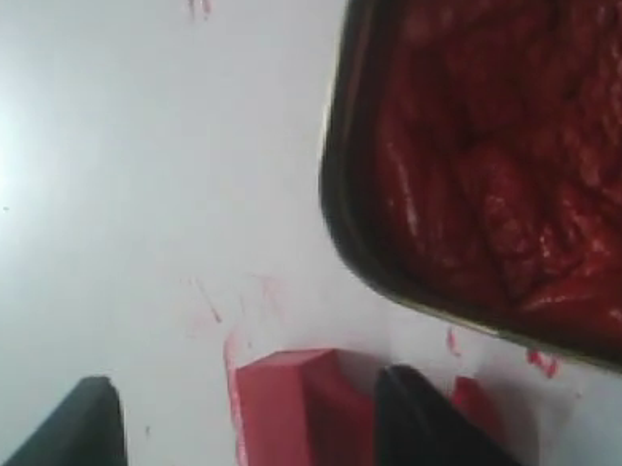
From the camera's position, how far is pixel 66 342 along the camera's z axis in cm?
22.7

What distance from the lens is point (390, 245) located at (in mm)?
154

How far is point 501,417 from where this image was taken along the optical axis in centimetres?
16.2

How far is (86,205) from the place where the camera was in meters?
0.219

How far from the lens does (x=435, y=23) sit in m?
0.150

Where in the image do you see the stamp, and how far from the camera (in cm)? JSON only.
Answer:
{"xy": [301, 442], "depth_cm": 15.6}

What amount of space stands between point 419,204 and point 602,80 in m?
0.037

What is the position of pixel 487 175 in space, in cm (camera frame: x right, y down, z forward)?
(3.2, -1.0, 14.9)

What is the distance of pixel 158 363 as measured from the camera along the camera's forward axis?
20.8 centimetres

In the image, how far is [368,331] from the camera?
6.92 inches

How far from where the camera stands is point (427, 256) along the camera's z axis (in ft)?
0.498

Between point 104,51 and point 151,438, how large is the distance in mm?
107

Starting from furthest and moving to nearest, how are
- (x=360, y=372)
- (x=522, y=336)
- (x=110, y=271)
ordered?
(x=110, y=271) > (x=360, y=372) > (x=522, y=336)

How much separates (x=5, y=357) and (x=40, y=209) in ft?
0.167

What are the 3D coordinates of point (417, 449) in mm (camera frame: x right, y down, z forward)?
(12, 25, 92)

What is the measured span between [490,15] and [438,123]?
2.1cm

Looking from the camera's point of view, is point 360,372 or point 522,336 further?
point 360,372

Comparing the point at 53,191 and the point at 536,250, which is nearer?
the point at 536,250
